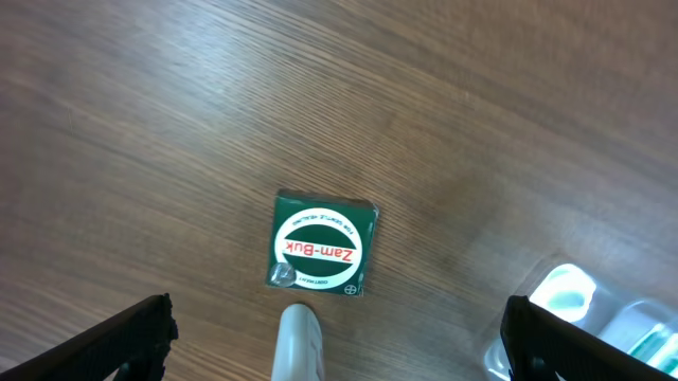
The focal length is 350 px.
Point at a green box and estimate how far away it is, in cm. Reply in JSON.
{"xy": [323, 223], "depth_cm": 22.0}
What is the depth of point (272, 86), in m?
0.229
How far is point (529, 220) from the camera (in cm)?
25.7
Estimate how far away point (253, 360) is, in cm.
26.8
